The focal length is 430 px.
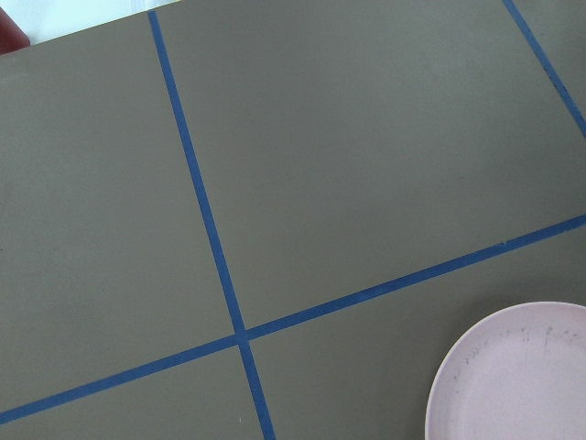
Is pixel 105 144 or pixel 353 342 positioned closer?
pixel 353 342

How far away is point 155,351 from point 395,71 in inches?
15.13

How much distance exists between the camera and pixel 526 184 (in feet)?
1.409

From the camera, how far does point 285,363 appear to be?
1.288ft

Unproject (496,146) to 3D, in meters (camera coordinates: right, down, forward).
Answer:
(0.211, -0.079, 0.442)

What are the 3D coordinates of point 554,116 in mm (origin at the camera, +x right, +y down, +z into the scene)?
(275, -112, 448)

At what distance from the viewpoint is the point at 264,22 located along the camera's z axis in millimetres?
498

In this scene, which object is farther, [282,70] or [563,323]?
[282,70]

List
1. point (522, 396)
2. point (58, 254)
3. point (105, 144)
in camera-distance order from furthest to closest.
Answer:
point (105, 144) > point (58, 254) > point (522, 396)

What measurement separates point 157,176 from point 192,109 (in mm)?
85

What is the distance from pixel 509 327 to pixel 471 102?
0.775 feet

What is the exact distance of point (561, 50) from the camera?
0.470m

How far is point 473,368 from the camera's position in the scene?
377mm

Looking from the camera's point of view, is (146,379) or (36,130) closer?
(146,379)

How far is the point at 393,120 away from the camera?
45.6 cm

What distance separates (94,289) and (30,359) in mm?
86

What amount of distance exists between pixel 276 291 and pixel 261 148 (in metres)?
0.153

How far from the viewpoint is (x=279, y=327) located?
1.318ft

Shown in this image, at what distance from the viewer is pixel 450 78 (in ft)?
1.531

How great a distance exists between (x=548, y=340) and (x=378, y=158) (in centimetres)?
23.2

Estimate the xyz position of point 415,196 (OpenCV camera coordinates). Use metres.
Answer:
(0.123, -0.026, 0.431)

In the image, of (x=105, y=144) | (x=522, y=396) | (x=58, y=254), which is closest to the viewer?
(x=522, y=396)

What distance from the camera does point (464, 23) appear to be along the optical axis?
0.486 metres
